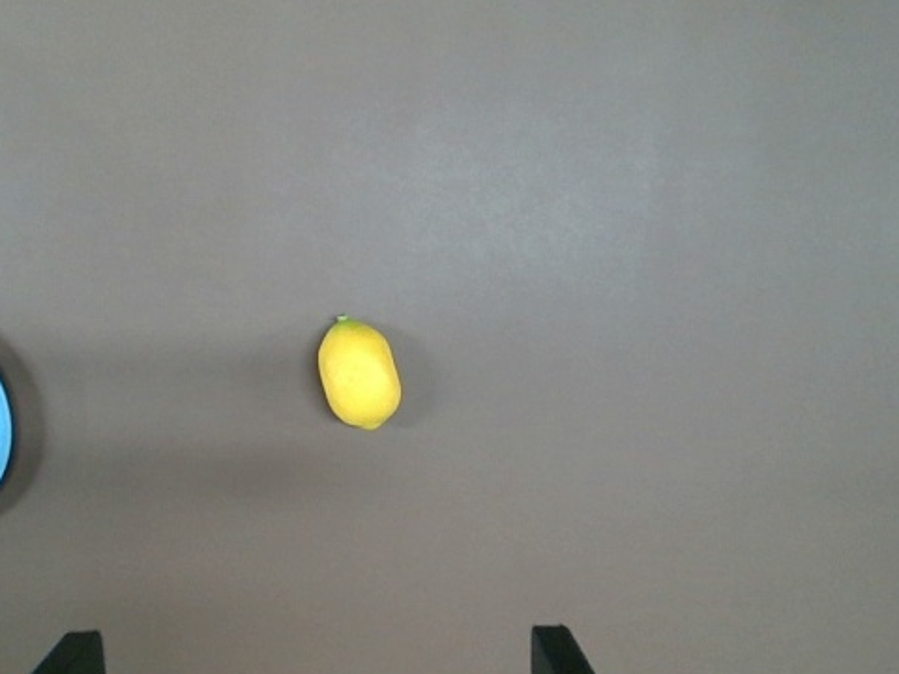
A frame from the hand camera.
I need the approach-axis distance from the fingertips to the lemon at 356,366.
0.390 meters
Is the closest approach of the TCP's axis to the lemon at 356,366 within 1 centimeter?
no
